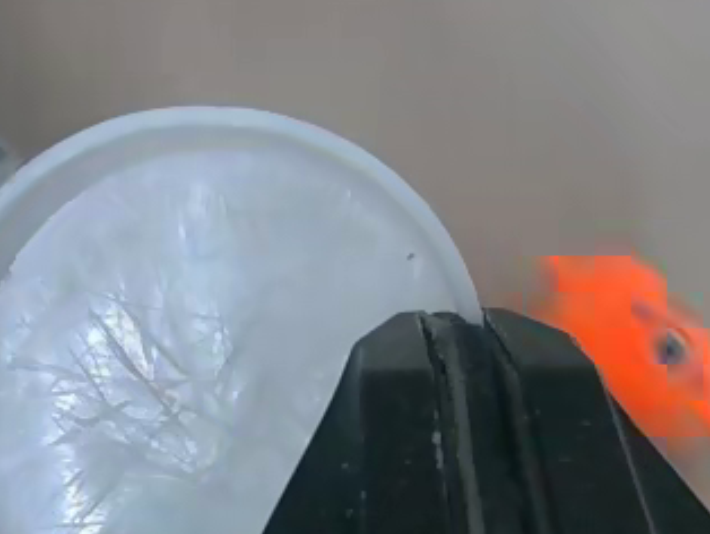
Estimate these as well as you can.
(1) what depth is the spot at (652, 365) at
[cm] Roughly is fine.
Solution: The spot at (652, 365) sits about 35cm away.
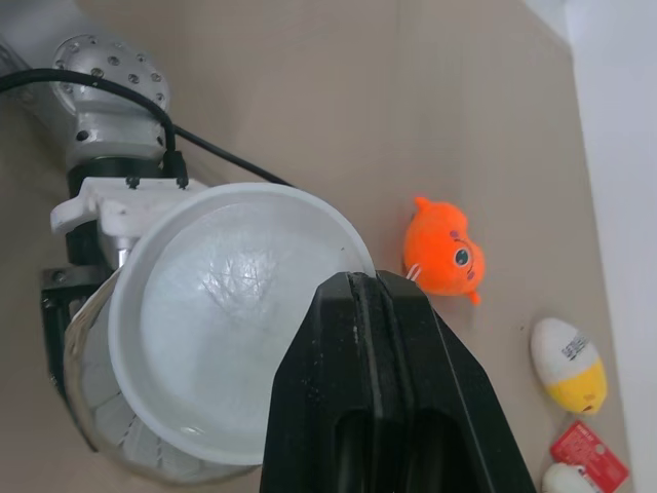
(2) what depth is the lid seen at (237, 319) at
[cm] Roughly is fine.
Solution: The lid seen at (237, 319) sits about 10cm away.
